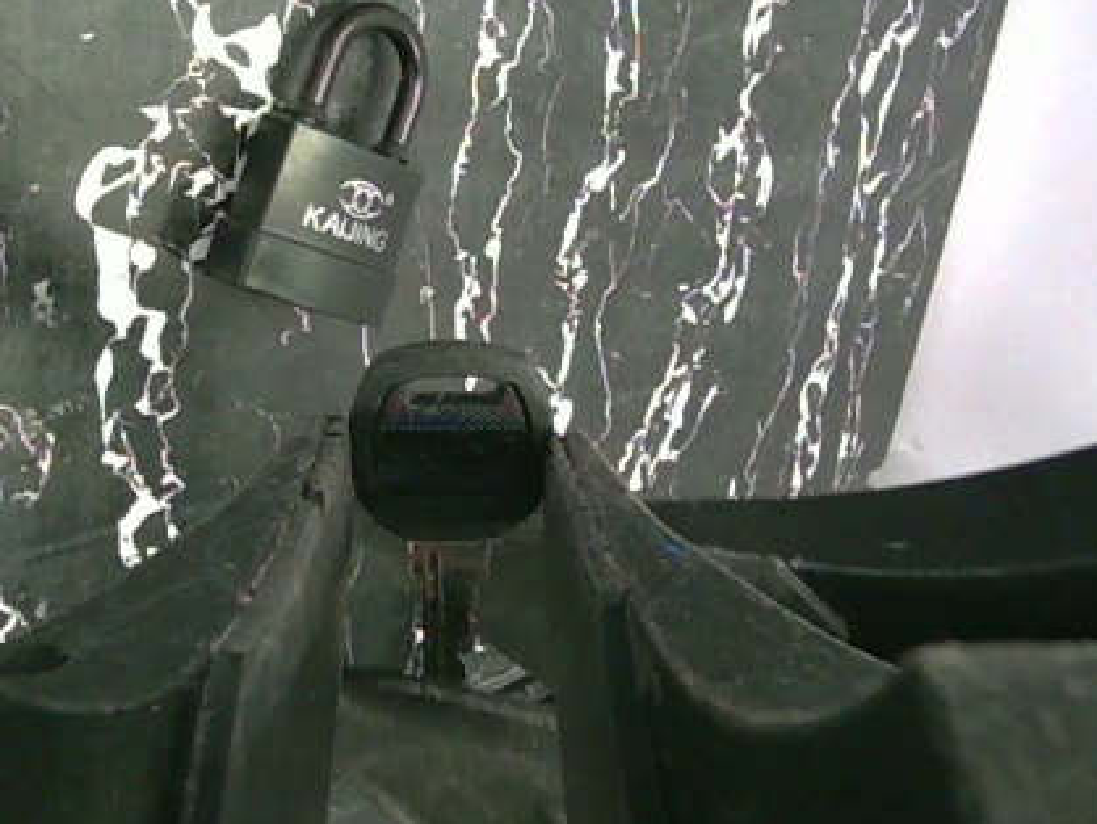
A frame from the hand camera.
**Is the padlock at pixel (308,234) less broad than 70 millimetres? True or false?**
true

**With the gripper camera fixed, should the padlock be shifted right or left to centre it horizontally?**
right

